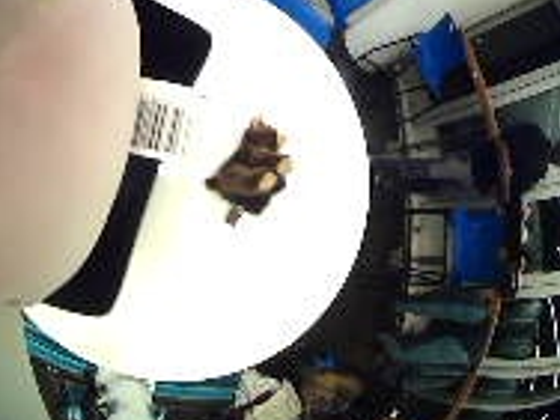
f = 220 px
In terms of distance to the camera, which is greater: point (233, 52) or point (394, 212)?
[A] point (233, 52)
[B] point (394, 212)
[B] point (394, 212)
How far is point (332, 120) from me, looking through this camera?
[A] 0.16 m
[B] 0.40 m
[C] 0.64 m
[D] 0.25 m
[C] 0.64 m
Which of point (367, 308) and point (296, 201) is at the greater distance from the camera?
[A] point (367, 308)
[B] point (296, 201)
[A] point (367, 308)
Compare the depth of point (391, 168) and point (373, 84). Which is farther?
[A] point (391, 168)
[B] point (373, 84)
[B] point (373, 84)
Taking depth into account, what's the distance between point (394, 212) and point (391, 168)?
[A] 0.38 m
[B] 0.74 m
[B] 0.74 m
